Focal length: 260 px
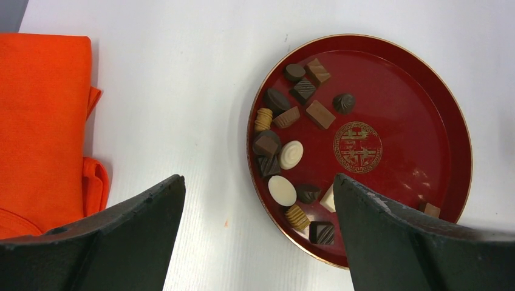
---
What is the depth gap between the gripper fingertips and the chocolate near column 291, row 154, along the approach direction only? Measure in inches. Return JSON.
{"answer_in": 4.7}

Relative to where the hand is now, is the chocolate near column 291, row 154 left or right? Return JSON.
{"answer": "right"}

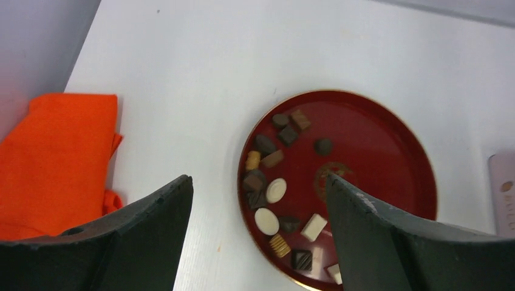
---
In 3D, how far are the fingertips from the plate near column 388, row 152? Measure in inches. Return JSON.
{"answer_in": 13.8}

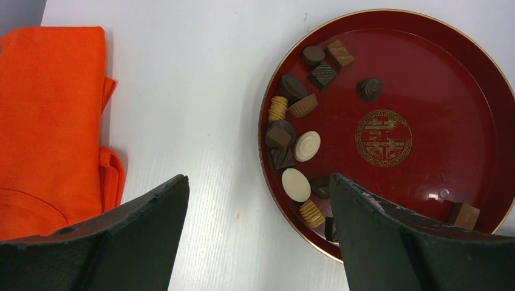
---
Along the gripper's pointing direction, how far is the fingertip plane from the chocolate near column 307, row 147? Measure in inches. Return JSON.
{"answer_in": 4.4}

